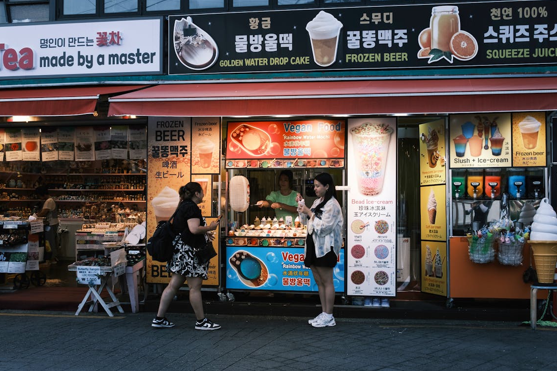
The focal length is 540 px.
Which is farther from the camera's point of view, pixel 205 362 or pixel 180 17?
pixel 180 17

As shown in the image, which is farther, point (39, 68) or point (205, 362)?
point (39, 68)

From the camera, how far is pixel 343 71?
8.26 meters

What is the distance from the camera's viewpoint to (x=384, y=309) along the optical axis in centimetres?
779

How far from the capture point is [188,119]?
334 inches

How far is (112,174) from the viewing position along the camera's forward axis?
42.0 feet

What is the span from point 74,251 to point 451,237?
28.5 feet

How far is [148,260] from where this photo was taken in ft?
28.0

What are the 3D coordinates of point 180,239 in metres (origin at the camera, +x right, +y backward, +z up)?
(-1.24, -6.79, -0.68)

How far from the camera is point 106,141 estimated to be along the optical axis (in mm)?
9655

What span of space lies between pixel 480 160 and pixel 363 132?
1.76 meters

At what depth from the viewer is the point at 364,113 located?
23.3 ft

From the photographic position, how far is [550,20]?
25.9ft

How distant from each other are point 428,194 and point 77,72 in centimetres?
603

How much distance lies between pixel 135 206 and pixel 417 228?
6.62 metres

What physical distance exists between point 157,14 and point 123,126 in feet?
6.67

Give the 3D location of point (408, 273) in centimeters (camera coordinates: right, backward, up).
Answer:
(220, -922, -150)

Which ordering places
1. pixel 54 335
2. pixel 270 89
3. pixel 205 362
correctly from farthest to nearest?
pixel 270 89
pixel 54 335
pixel 205 362

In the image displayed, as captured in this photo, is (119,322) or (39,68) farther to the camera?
(39,68)

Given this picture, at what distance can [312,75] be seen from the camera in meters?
8.31

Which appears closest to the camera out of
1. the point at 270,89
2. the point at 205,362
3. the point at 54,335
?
the point at 205,362

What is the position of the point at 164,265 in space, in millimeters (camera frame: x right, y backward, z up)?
(-1801, -8462, -1262)

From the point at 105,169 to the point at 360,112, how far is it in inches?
303
